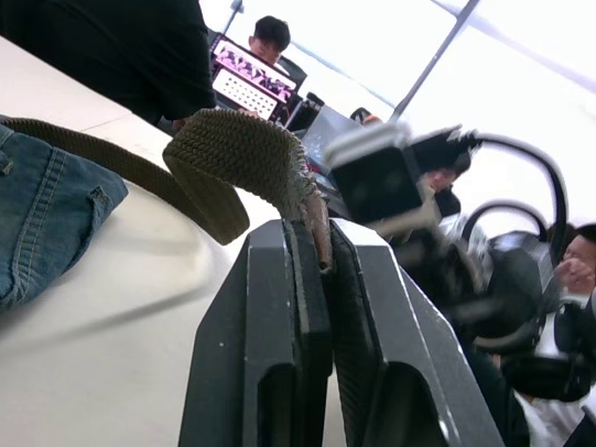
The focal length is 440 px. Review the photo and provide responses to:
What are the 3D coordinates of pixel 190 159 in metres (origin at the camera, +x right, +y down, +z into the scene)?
(-0.032, -0.019, 0.126)

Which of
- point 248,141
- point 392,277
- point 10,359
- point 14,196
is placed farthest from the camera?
point 14,196

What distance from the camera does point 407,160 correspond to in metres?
0.225

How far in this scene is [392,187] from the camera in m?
0.232

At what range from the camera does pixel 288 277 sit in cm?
6.8

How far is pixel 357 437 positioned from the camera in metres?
0.068

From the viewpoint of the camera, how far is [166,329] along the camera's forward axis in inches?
10.84

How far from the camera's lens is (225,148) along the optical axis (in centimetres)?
12.2

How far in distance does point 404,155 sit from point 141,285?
0.642ft

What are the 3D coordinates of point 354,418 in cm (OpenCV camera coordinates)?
(0.9, 3.1, 6.8)

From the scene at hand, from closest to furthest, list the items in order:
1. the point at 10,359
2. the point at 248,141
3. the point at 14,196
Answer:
1. the point at 248,141
2. the point at 10,359
3. the point at 14,196

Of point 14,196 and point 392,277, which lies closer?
point 392,277

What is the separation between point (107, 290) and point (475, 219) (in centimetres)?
23.9

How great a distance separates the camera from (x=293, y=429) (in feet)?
0.206

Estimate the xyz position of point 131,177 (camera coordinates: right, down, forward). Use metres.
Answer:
(-0.152, -0.042, 0.388)

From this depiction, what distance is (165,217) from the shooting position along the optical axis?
0.396m

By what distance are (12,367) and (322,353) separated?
0.638 ft

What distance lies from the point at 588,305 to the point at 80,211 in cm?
36.2

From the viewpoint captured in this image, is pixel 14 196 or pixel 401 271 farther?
pixel 14 196

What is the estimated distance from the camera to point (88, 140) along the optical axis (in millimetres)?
375
